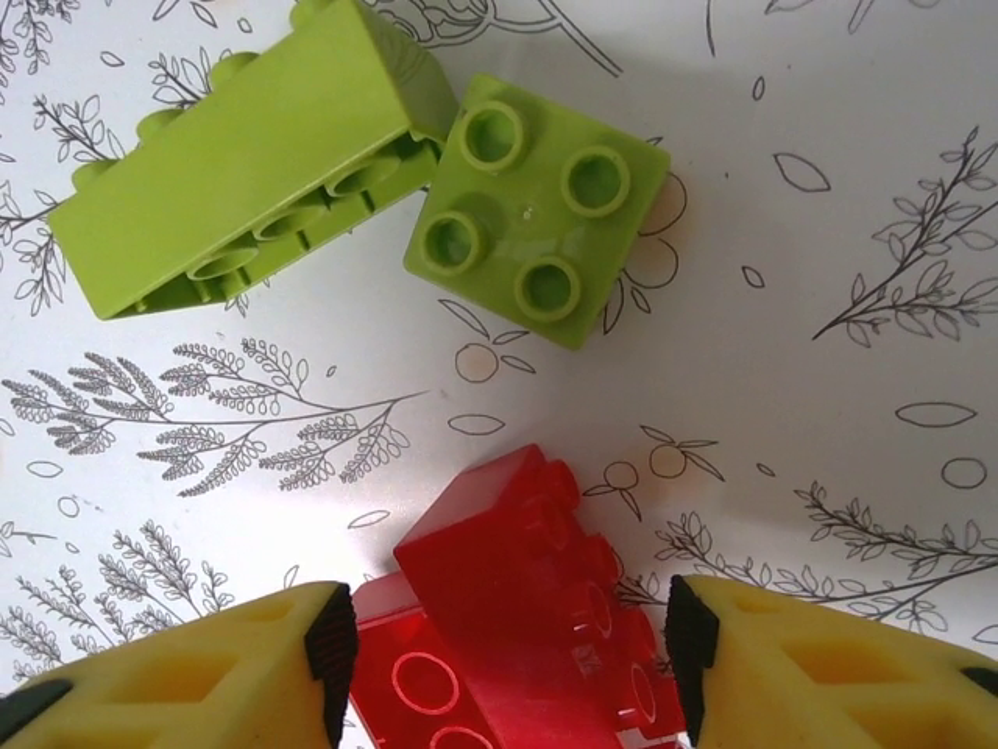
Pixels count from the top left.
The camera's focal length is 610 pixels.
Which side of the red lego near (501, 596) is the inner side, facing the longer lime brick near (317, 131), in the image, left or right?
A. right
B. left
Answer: B.
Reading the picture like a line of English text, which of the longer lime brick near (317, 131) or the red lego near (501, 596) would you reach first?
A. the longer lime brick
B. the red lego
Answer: A.
